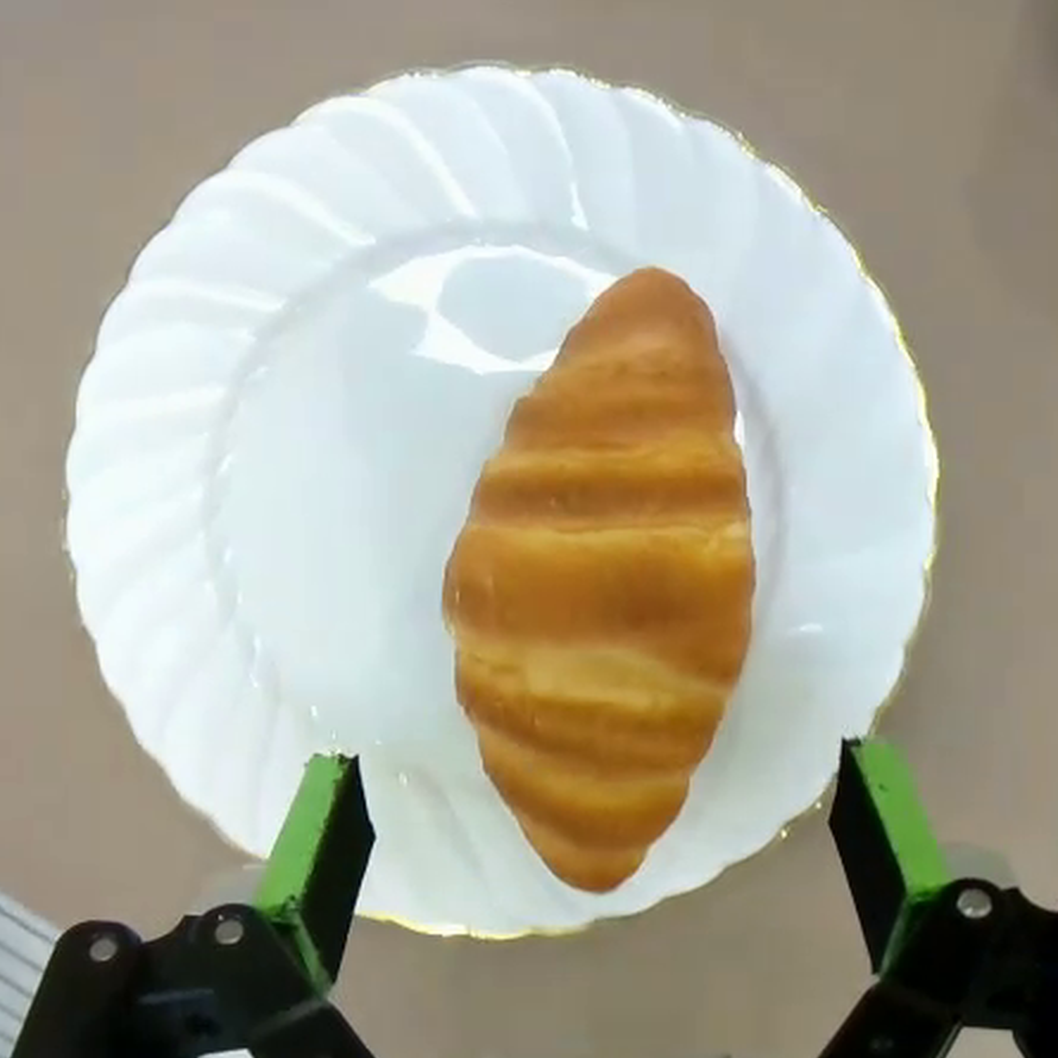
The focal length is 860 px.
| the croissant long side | 5 inches |
